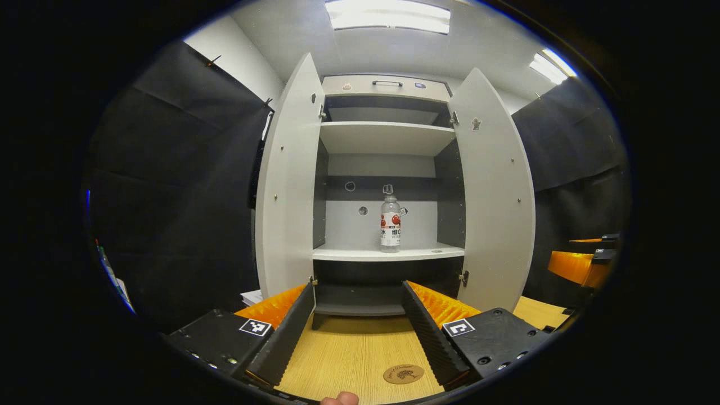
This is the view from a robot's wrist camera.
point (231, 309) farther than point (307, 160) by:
215 mm
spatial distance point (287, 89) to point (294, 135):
111 mm
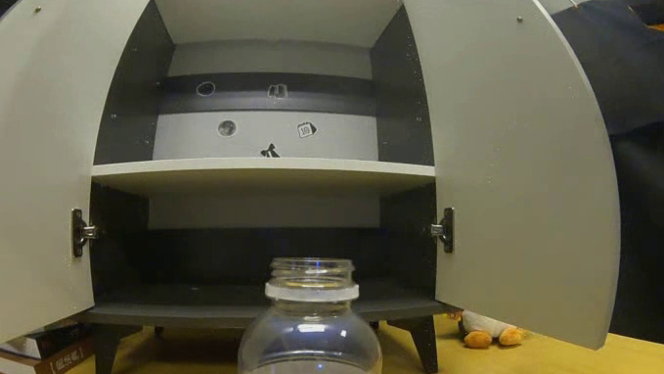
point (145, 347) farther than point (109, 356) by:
161 mm
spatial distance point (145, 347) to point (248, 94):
617 mm
